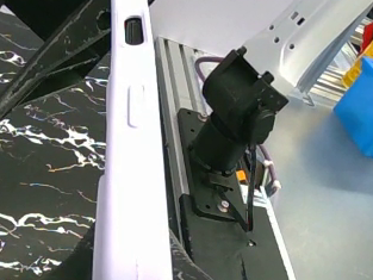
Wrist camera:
shallower of the surface at (277, 78) and the lavender phone case at (131, 197) - The lavender phone case at (131, 197)
the surface at (13, 275) distance to camera - 38.3 centimeters
depth offset the surface at (254, 22) relative to the surface at (207, 168) - 27.5 centimeters
spatial distance the surface at (13, 275) to the surface at (277, 78) - 33.1 centimeters
measured depth of the surface at (259, 54) - 51.8 centimeters
lens-to-surface at (92, 242) distance - 11.8 centimeters
the surface at (246, 204) z-depth - 58.3 centimeters
the lavender phone case at (131, 197) to the surface at (254, 22) straight line - 82.5 centimeters
